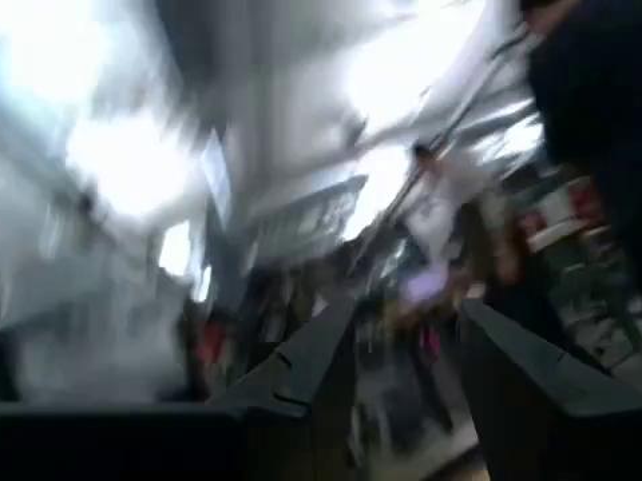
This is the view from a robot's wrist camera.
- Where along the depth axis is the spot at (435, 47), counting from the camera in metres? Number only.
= 2.31
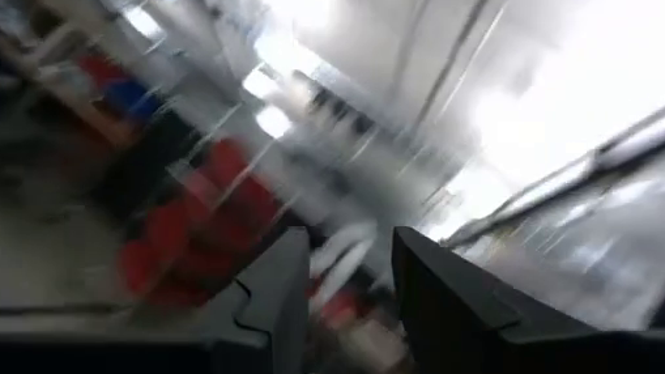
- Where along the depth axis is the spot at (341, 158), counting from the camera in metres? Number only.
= 4.11
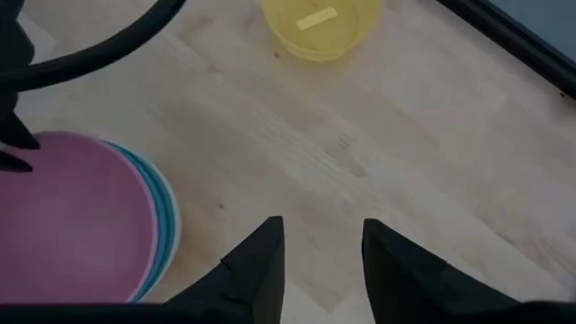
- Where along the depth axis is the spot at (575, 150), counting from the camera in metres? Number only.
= 0.38
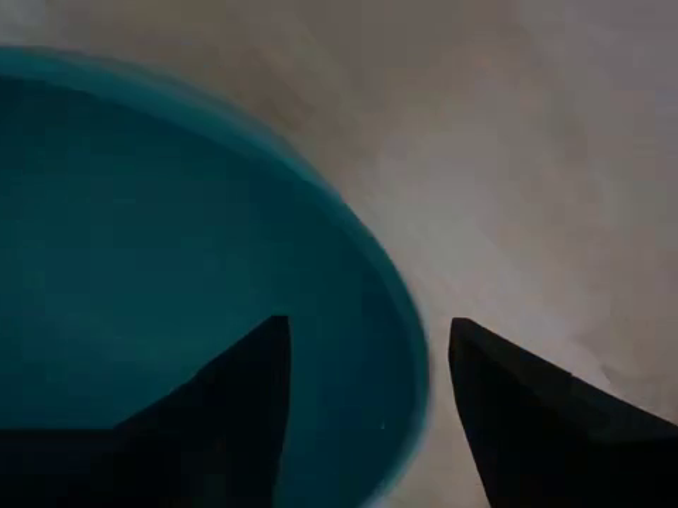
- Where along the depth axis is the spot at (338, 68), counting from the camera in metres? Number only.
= 0.13
